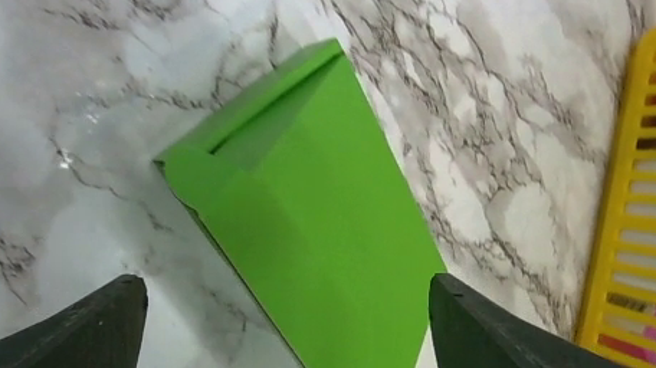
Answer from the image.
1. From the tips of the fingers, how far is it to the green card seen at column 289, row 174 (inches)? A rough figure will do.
2 inches
